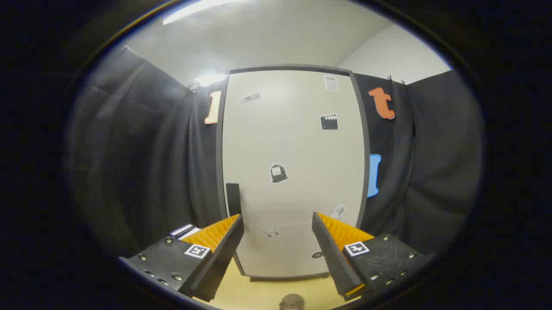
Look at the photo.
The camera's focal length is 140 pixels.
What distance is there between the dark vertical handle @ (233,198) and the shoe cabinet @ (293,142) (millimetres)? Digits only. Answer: 197
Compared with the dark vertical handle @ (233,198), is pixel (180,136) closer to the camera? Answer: No
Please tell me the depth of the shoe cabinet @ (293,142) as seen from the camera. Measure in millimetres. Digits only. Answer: 307
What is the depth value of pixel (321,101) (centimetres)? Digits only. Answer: 30.5
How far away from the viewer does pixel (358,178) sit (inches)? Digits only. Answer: 11.9
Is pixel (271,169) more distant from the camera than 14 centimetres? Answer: Yes
